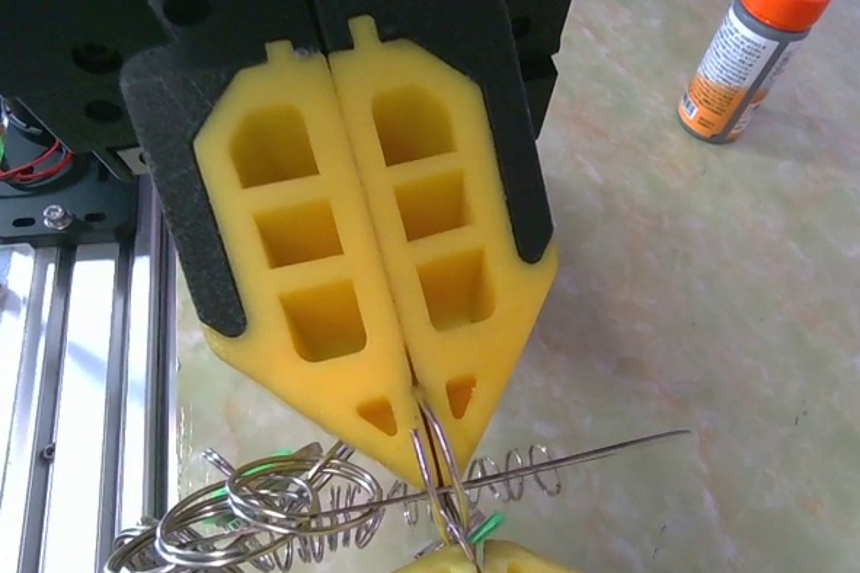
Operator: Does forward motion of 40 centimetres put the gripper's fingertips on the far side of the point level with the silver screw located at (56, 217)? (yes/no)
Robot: yes
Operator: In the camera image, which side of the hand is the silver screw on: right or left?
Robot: left
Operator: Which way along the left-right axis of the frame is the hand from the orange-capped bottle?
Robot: left
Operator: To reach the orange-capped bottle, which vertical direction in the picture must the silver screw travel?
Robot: up
